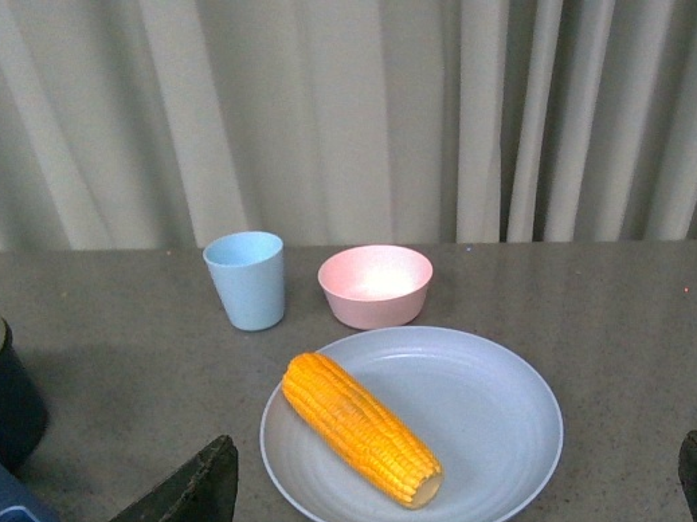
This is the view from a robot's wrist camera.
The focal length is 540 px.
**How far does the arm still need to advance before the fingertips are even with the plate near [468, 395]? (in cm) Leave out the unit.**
29.2

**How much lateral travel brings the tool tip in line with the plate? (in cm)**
right by 3.8

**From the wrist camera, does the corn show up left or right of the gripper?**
left

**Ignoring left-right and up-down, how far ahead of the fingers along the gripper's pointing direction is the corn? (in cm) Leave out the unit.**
21.1

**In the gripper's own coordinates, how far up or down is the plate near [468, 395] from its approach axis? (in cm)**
down by 20.9

